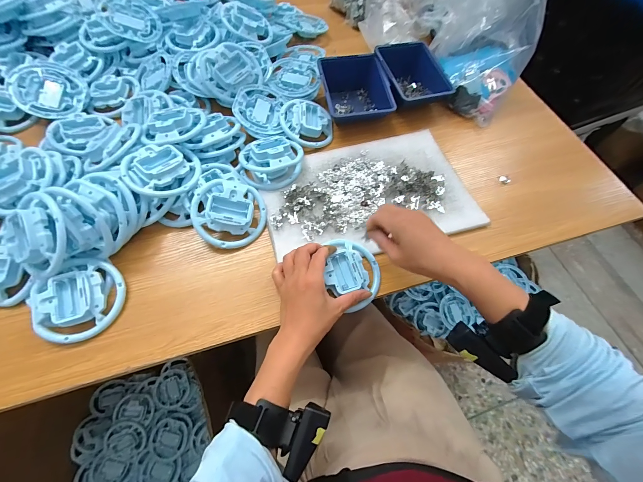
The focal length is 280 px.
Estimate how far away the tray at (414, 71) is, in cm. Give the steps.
Endpoints: (402, 43), (428, 103)
Real size: about 13.0 cm
Size in the image = sqrt((428 - 402)^2 + (103 - 43)^2) = 65 px
Depth = focal length * real size / size in the image = 280 * 13.0 / 65 = 56.0 cm
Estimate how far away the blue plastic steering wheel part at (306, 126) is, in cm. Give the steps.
Endpoints: (280, 123), (332, 123)
Real size: about 9.5 cm
Size in the image = 332 - 280 = 52 px
Depth = focal length * real size / size in the image = 280 * 9.5 / 52 = 51.2 cm
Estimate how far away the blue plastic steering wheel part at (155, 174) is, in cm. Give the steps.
Endpoints: (120, 171), (201, 171)
Real size: about 12.0 cm
Size in the image = 201 - 120 = 81 px
Depth = focal length * real size / size in the image = 280 * 12.0 / 81 = 41.5 cm
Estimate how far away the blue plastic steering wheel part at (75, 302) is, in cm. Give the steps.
Endpoints: (26, 300), (125, 300)
Real size: about 12.7 cm
Size in the image = 125 - 26 = 99 px
Depth = focal length * real size / size in the image = 280 * 12.7 / 99 = 35.9 cm
